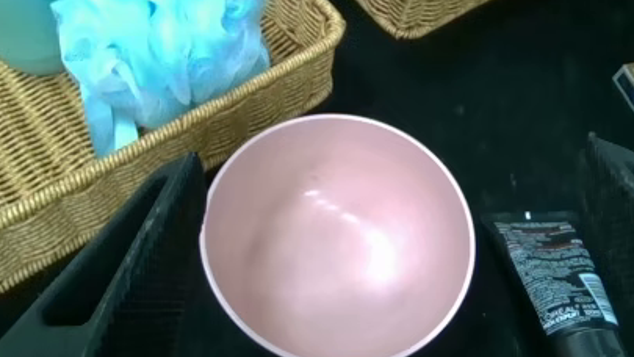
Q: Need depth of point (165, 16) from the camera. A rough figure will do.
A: 0.29m
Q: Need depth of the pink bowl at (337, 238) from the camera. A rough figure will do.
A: 0.33m
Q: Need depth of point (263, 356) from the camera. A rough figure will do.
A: 0.30m
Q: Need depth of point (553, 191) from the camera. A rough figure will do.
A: 0.38m
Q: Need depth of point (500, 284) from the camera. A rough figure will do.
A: 0.34m
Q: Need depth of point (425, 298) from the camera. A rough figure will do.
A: 0.29m
